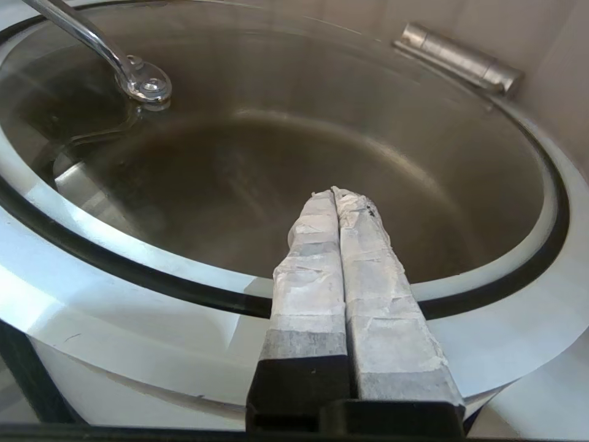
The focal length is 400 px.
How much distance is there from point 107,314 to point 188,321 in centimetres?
2.0

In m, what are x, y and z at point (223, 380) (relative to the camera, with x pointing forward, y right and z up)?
(0.097, -0.017, -0.039)

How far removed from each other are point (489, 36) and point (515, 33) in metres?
0.02

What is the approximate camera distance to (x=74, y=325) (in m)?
0.10

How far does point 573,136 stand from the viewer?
12.28 inches

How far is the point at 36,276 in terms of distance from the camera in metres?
0.10

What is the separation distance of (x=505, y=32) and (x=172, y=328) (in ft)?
1.14

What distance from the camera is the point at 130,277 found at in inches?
4.29

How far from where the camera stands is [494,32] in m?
0.32

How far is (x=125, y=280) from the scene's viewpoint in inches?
4.25

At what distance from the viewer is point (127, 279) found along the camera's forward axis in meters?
0.11

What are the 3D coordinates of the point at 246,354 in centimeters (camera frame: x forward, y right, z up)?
(10.1, -1.2, -3.4)

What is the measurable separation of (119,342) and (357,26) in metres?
0.40

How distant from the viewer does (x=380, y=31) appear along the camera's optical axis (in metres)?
0.39

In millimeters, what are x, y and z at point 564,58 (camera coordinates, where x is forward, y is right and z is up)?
(294, 208, 125)

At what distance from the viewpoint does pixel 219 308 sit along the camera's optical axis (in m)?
0.11

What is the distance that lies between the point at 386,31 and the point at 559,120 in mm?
178

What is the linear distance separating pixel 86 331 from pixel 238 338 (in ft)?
0.12
